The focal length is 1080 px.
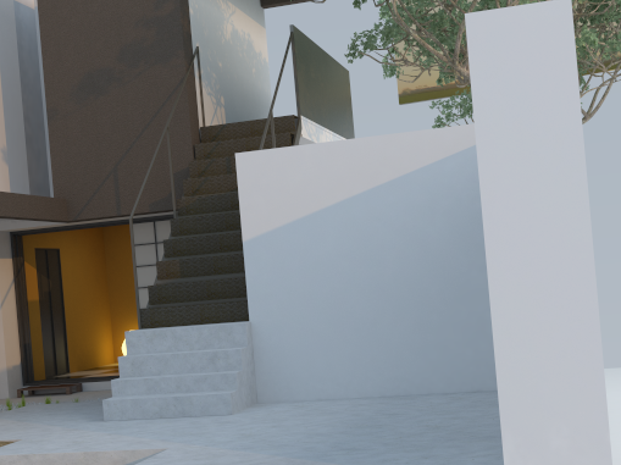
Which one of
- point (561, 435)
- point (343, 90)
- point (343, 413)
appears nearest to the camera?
point (561, 435)

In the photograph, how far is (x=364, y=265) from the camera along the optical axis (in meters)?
9.37

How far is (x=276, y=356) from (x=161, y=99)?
154 inches

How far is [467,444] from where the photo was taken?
21.0 ft

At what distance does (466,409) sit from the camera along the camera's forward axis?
800 centimetres

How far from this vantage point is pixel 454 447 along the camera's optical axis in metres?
6.34

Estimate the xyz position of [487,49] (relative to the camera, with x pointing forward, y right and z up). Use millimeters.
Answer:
(5165, 830, 859)

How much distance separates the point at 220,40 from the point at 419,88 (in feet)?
36.1

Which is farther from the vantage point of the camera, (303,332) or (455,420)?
(303,332)

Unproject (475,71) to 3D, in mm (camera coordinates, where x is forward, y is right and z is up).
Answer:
(5173, 775, 758)

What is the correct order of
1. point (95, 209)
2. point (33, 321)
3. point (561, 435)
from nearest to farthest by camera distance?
point (561, 435) < point (95, 209) < point (33, 321)

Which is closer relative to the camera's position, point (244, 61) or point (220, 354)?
point (220, 354)

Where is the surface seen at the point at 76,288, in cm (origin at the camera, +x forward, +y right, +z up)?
(1492, -328, -79)

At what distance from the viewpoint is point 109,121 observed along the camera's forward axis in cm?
1226

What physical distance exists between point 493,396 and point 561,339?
375 centimetres

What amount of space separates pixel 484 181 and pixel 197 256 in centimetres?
588

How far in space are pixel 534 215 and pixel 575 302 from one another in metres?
0.44

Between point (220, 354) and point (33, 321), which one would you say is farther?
point (33, 321)

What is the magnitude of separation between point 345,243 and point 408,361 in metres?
1.15

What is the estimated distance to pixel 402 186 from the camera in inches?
366

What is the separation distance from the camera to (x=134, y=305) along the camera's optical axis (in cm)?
1586

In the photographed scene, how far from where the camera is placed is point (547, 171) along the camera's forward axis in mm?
5087

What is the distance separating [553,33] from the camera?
5.10 meters
